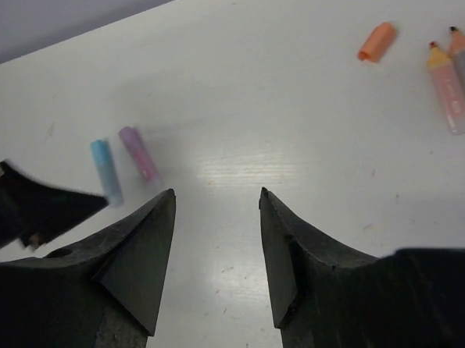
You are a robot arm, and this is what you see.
gripper tip distance to the peach pen at (441, 69) ... 312 mm.
the orange pen cap at (383, 35) forward separation from fingertips along the tool axis ... 245 mm.
sideways alignment to the orange pen cap at (383, 35) ... 178 mm right.
gap fingertips the light blue pen at (100, 148) ... 425 mm.
